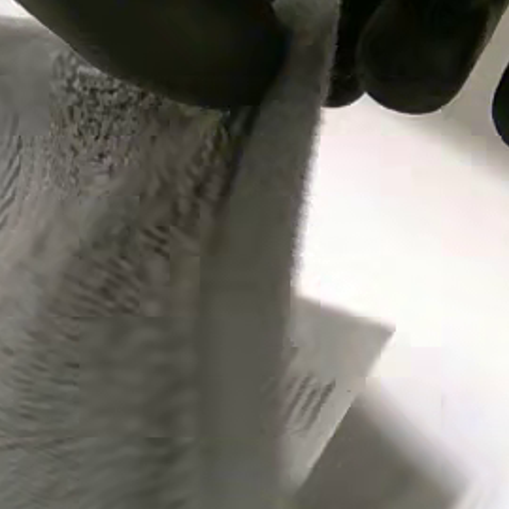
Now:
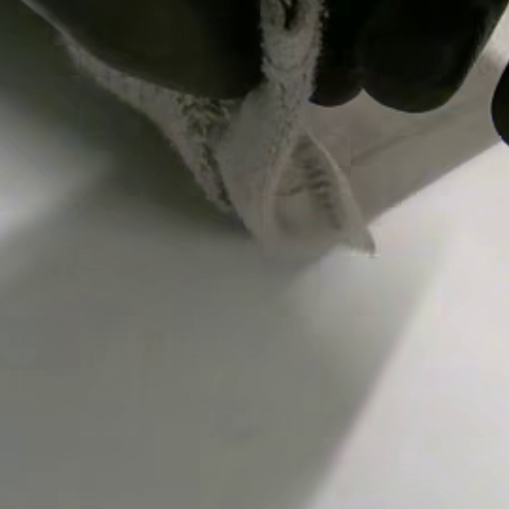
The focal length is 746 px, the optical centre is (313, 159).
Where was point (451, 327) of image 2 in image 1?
out of view
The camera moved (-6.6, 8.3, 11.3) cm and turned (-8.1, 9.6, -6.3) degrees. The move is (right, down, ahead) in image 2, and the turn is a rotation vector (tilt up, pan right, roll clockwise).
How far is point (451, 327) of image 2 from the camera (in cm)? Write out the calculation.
Match in image 1: out of view, so can't triangulate
Estimated depth: about 26.0 cm
